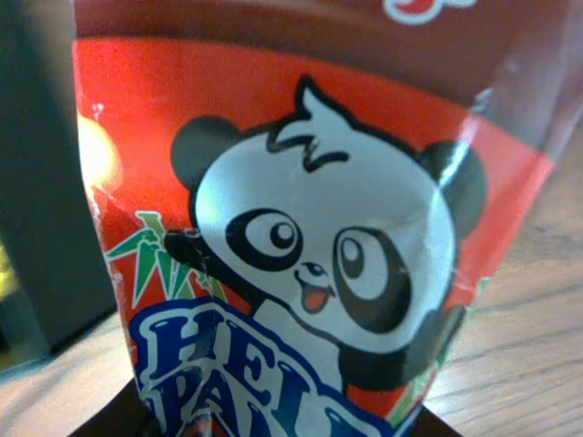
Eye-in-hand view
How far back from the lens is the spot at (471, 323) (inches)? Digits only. 8.0
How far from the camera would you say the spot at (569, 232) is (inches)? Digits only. 7.7
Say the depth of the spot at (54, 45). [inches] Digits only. 7.6
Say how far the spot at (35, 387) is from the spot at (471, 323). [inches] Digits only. 9.7
